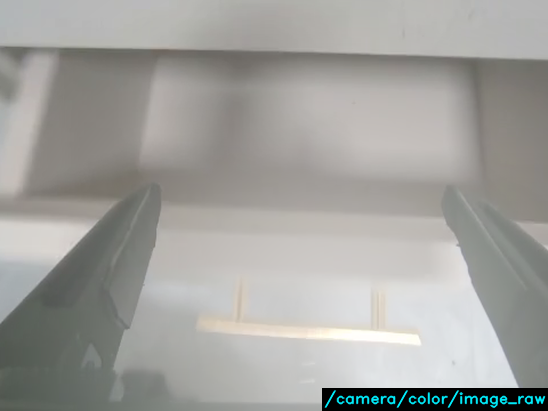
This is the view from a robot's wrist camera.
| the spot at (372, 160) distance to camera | 362 mm |
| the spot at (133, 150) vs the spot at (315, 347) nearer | The spot at (133, 150) |
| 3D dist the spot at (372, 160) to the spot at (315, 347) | 424 mm |
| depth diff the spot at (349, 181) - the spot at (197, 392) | -300 mm |
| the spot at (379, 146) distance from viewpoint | 363 mm |
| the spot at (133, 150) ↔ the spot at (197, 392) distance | 493 mm |
